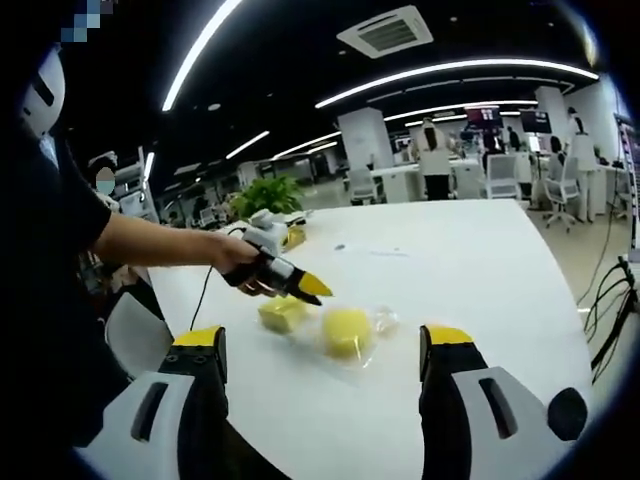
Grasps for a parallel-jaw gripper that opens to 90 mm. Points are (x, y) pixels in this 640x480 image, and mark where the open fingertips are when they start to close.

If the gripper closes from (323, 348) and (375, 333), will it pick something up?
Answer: Yes

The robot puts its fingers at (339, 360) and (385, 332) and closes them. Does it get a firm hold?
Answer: No

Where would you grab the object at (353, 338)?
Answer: [[322, 340], [373, 326]]

